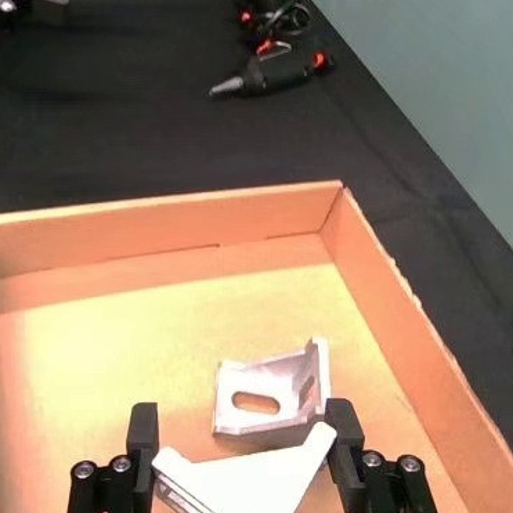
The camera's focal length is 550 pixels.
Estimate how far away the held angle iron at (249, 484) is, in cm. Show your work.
Real size ≈ 4.1 cm
Endpoints: (163, 499), (317, 474)
Size in pixels = √((317 − 163)² + (499 − 474)²) = 156 px
Distance from the camera = focal length × real size / size in pixels = 550 × 4.1 / 156 = 14.5 cm
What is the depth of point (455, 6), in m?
0.71
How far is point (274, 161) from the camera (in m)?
0.37
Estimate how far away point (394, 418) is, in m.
0.27
